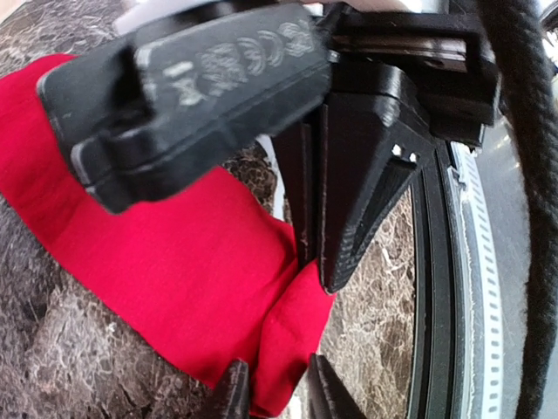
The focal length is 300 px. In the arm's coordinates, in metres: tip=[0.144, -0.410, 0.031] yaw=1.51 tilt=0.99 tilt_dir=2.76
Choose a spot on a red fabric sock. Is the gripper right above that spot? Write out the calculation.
Red fabric sock: at (194, 266)
Where the gripper would land: (273, 366)
Error right in the image ≈ -0.027 m
Error up in the image ≈ 0.036 m
Image right, in the arm's axes = (cos(yaw), sin(yaw)) = (cos(1.51), sin(1.51)) = (0.061, 0.998)
Image up, in the arm's axes = (-sin(yaw), cos(yaw)) = (-0.998, 0.061)
Move = error right × image right + error up × image up = -0.027 × (0.061, 0.998) + 0.036 × (-0.998, 0.061) = (-0.038, -0.025) m
Goal = tip + move = (0.144, -0.410) + (-0.038, -0.025) = (0.106, -0.435) m
Distance to move = √((-0.038)² + (-0.025)²) = 0.045 m
Lined up (within 0.02 m)? 0.045 ≥ 0.02, so no
